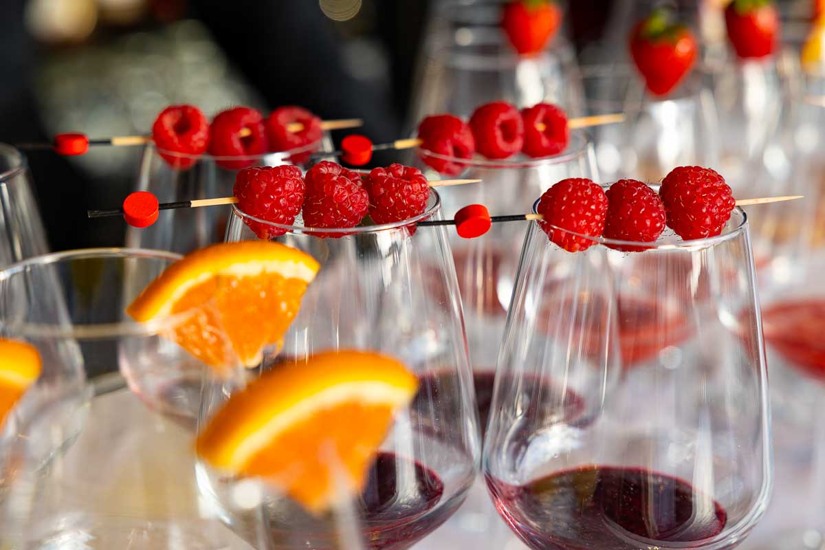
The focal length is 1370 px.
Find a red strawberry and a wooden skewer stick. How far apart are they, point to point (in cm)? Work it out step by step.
Red strawberry: at (663, 51), depth ≈ 61.2 cm
Wooden skewer stick: at (234, 199), depth ≈ 37.8 cm
Gap across the image ≈ 18.0 cm
Depth gap = 61.2 - 37.8 = 23.4 cm
Total distance = √(gap across the image² + depth gap²) = √(18.0² + 23.4²) = 29.5 cm
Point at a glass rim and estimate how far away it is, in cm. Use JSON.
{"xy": [654, 245], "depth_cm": 35.1}
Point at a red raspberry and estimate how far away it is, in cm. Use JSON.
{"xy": [696, 202], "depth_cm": 37.3}
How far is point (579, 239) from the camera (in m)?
0.361
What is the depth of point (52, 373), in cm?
31.8
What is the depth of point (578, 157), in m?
0.455
